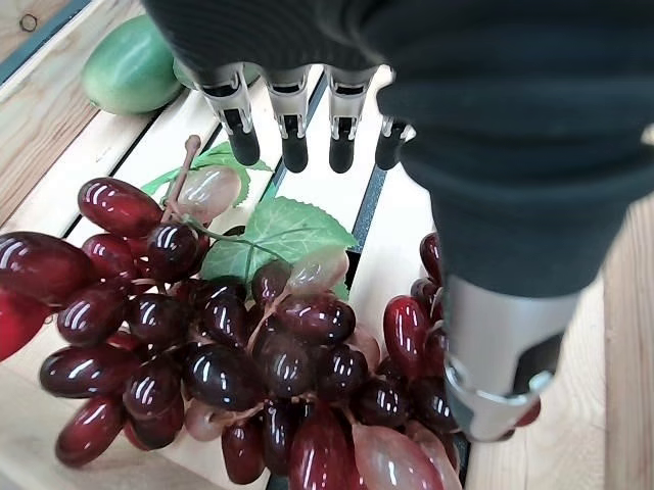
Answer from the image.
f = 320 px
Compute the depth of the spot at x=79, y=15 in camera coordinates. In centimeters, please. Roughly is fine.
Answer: 26 centimeters
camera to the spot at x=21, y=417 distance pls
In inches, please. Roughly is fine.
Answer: 6 inches
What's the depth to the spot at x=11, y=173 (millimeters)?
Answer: 237 millimeters
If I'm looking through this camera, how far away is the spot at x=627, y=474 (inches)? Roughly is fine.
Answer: 6 inches
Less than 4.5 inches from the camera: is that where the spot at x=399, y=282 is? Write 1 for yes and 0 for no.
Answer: 0
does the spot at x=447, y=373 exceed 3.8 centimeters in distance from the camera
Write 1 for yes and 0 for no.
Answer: 1
